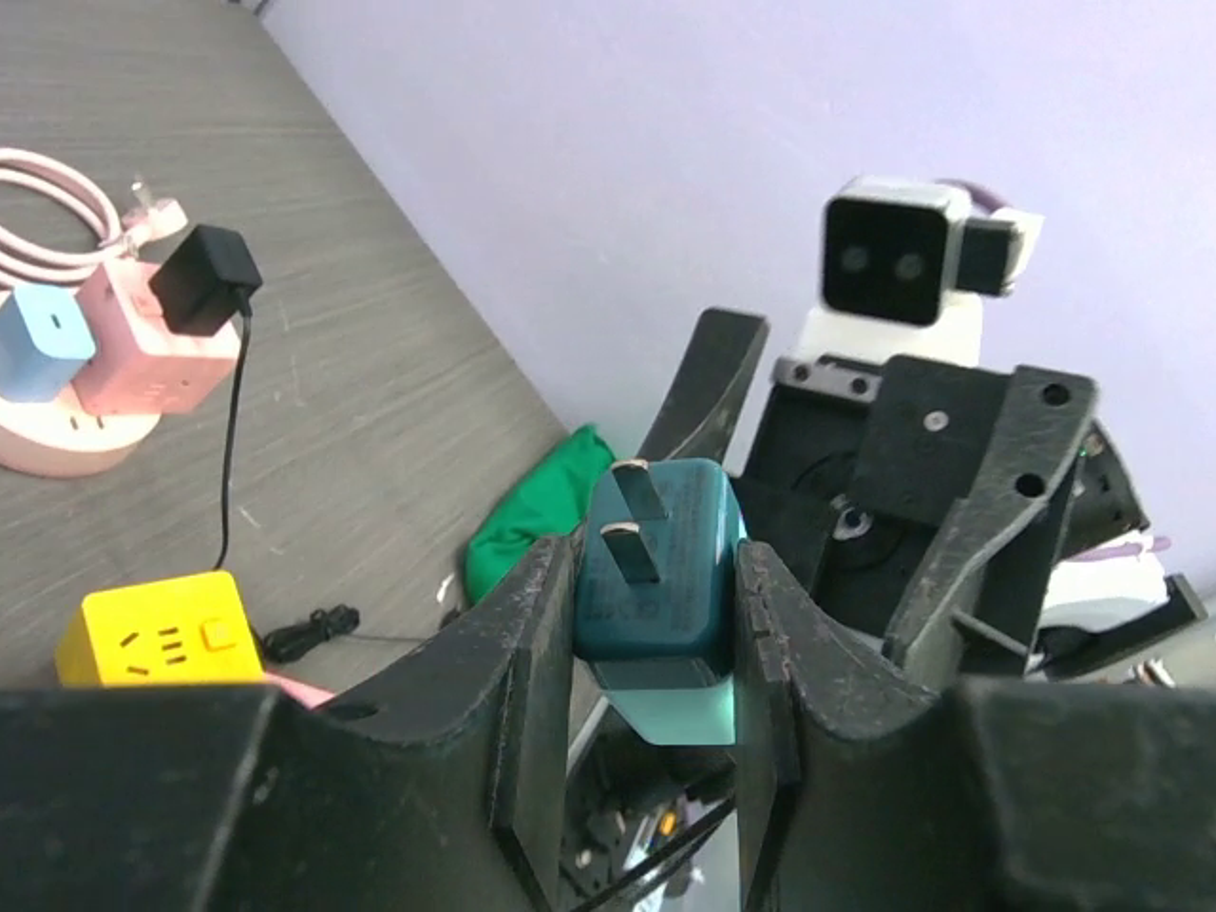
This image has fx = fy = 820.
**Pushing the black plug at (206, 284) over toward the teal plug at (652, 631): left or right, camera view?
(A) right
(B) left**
A

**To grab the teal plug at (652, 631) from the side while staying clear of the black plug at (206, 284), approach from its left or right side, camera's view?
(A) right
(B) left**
A

